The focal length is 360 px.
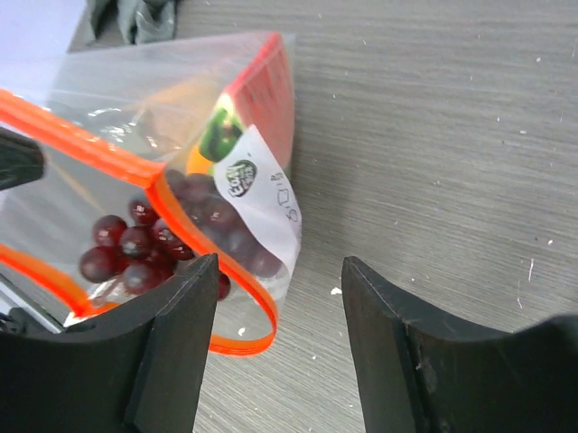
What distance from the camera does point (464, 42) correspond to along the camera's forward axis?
1.044 feet

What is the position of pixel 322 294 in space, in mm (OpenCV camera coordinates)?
(36, 68, 328)

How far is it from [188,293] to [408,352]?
6.3 cm

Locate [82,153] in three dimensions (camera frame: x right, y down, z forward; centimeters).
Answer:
(-8.4, -2.8, 14.6)

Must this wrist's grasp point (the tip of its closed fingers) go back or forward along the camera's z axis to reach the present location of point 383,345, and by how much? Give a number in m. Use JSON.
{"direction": "back", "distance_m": 0.061}

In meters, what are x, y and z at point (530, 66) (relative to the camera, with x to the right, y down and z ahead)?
(0.205, -0.128, 0.292)

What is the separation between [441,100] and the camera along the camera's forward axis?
0.317 metres

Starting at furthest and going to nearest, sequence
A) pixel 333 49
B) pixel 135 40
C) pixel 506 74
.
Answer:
pixel 135 40 → pixel 333 49 → pixel 506 74

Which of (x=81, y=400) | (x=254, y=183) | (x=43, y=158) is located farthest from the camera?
(x=254, y=183)

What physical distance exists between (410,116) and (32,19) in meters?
0.638

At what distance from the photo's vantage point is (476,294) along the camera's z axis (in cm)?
27.6

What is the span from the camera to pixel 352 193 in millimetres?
335

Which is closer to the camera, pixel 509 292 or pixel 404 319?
pixel 404 319

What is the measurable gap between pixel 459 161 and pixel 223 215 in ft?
0.701

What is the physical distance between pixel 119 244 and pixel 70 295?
1.41 inches

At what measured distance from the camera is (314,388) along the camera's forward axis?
31.4 centimetres

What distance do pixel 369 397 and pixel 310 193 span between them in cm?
26.3

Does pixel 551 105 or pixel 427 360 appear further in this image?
pixel 551 105

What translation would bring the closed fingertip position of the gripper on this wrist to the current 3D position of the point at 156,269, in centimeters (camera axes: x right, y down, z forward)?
(-6.9, 0.9, 4.8)

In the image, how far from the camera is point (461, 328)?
72mm

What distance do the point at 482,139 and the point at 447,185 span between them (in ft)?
0.157

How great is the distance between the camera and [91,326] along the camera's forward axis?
0.076m

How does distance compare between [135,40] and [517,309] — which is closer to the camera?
[517,309]

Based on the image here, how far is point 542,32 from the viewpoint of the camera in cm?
29.3

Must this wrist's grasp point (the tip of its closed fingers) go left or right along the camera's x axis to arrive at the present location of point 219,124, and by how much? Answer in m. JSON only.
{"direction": "left", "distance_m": 0.034}

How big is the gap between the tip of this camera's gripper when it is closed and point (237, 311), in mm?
229

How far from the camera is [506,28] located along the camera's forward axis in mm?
306
